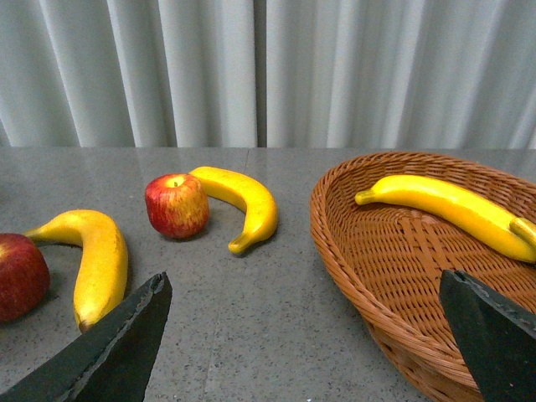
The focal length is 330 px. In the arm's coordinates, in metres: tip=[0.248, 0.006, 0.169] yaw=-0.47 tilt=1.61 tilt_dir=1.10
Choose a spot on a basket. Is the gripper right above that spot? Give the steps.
Basket: pixel (377, 277)
Where the gripper would land: below the picture
Gap right in the picture ≈ 0.089 m
Gap up in the picture ≈ 0.164 m
Picture right, in the arm's axes = (cos(yaw), sin(yaw)) = (cos(-0.47), sin(-0.47)) = (0.892, -0.453)
Picture up, in the arm's axes = (-sin(yaw), cos(yaw)) = (0.453, 0.892)
Move = gap right × picture right + gap up × picture up = 0.089 × (0.892, -0.453) + 0.164 × (0.453, 0.892) = (0.154, 0.106) m
Goal = tip + move = (0.248, 0.006) + (0.154, 0.106) = (0.402, 0.112) m
Distance to move = √(0.154² + 0.106²) = 0.187 m
Lined up (within 0.02 m)? 0.187 ≥ 0.02, so no
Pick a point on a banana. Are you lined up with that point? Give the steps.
Banana: pixel (452, 205)
Where the gripper would land: below the picture
Gap right in the picture ≈ 0.193 m
Gap up in the picture ≈ 0.251 m
Picture right, in the arm's axes = (cos(yaw), sin(yaw)) = (cos(-0.47), sin(-0.47)) = (0.892, -0.453)
Picture up, in the arm's axes = (-sin(yaw), cos(yaw)) = (0.453, 0.892)
Move = gap right × picture right + gap up × picture up = 0.193 × (0.892, -0.453) + 0.251 × (0.453, 0.892) = (0.286, 0.136) m
Goal = tip + move = (0.248, 0.006) + (0.286, 0.136) = (0.534, 0.142) m
Distance to move = √(0.286² + 0.136²) = 0.317 m
Lined up (within 0.02 m)? 0.317 ≥ 0.02, so no
